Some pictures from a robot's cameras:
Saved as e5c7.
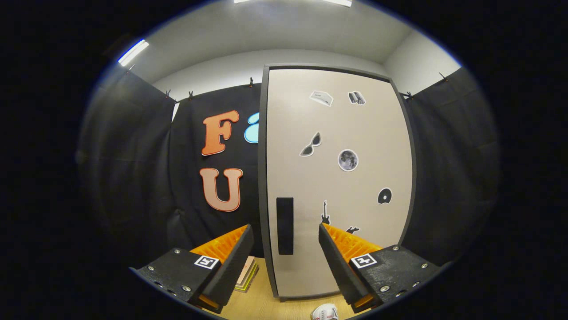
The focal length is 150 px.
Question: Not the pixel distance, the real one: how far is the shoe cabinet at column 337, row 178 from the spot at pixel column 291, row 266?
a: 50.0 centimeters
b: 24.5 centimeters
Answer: b

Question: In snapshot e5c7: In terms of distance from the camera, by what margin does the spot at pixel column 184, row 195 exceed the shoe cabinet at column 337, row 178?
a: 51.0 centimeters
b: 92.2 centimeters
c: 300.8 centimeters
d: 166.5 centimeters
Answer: a

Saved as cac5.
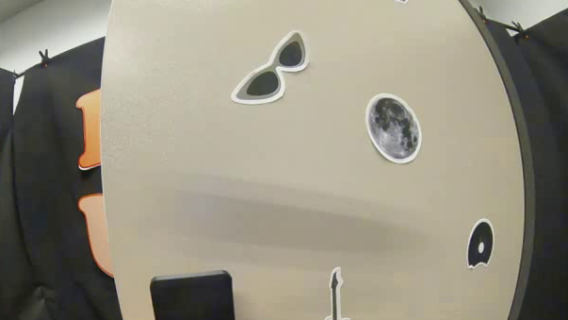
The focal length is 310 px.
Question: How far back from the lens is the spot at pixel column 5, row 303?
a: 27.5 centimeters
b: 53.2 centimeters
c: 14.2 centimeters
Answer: b

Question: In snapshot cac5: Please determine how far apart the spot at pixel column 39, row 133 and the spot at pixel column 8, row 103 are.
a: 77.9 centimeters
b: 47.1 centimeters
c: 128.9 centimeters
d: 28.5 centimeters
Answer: d

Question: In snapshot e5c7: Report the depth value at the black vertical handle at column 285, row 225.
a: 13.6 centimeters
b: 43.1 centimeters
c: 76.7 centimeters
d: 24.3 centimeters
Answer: d

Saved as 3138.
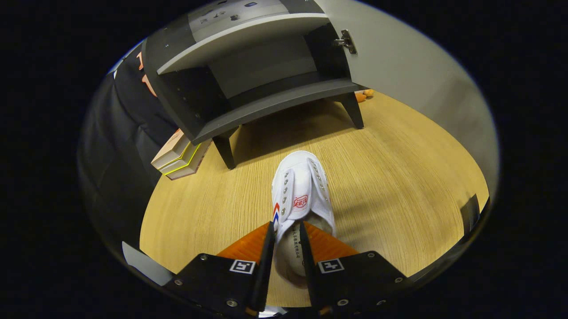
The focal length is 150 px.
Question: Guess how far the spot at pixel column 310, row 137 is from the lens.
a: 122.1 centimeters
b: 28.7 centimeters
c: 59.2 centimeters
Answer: b

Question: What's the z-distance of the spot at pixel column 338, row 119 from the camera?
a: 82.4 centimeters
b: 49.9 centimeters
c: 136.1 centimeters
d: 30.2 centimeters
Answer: d

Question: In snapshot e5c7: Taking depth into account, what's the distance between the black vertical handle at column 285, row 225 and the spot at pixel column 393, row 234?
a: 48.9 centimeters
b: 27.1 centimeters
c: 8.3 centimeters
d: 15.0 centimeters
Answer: b

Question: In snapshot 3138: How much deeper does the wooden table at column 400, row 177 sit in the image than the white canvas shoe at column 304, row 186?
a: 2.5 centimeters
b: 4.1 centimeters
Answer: a

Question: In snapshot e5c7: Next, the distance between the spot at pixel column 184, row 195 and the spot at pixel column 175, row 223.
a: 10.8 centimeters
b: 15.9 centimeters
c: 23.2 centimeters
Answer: c

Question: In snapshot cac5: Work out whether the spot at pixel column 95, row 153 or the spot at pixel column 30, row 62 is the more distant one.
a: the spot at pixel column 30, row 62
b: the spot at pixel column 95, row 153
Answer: a

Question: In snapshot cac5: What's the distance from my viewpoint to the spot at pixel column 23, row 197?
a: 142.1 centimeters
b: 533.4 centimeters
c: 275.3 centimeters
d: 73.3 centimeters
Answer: d

